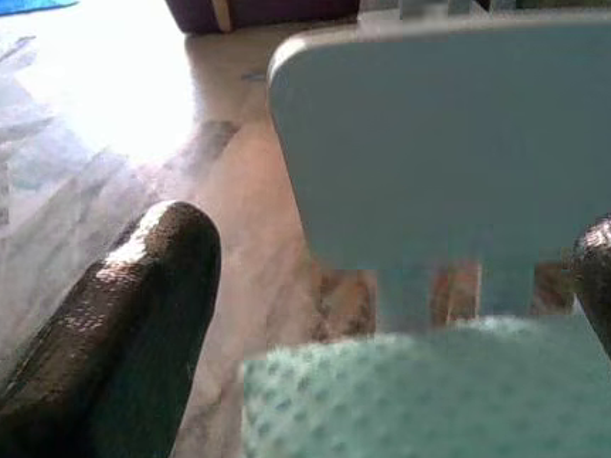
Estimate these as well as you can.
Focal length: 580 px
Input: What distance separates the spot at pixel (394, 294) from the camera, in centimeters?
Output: The depth is 49.3 cm.
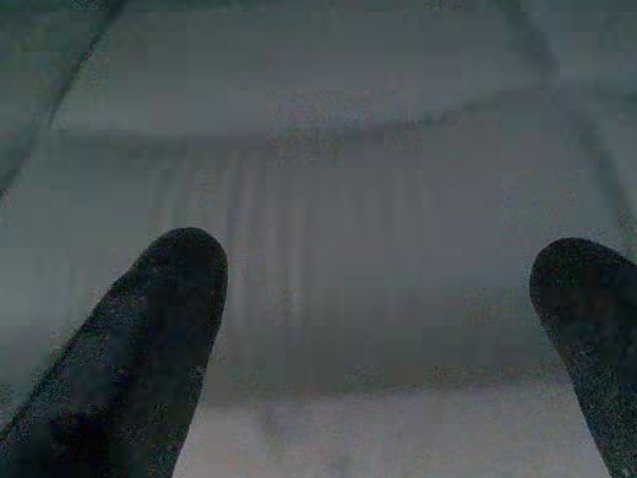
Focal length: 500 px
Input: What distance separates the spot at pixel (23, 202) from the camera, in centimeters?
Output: The depth is 49.6 cm.
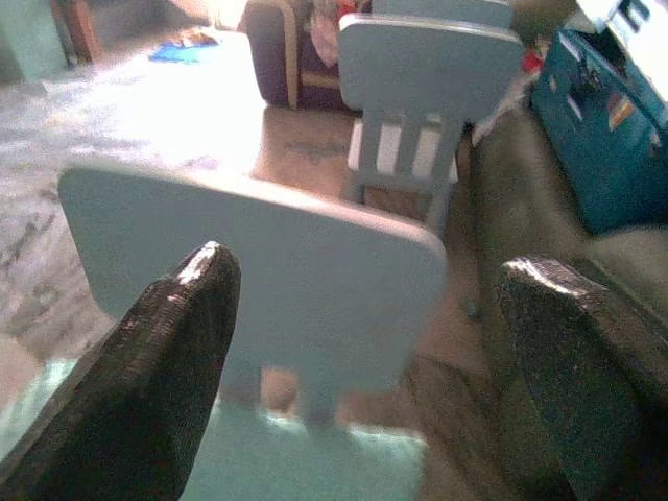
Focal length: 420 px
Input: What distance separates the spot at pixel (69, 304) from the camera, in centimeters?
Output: The depth is 107.0 cm.
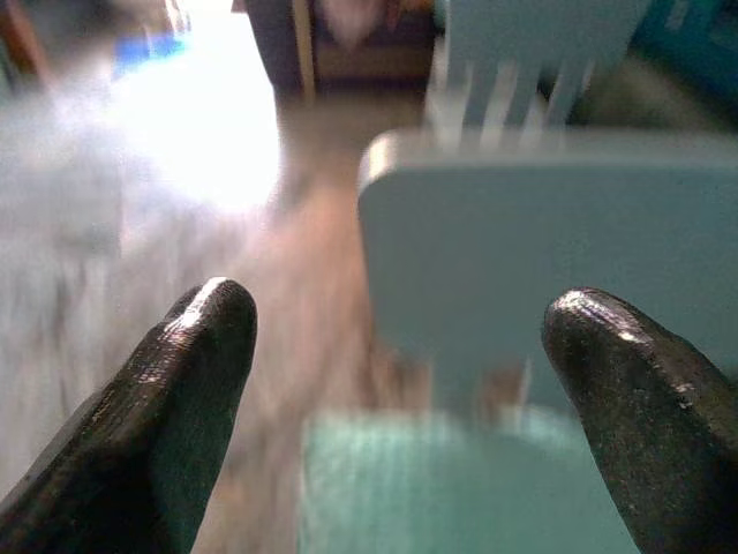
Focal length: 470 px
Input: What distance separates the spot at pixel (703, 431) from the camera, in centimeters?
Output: The depth is 6.1 cm.
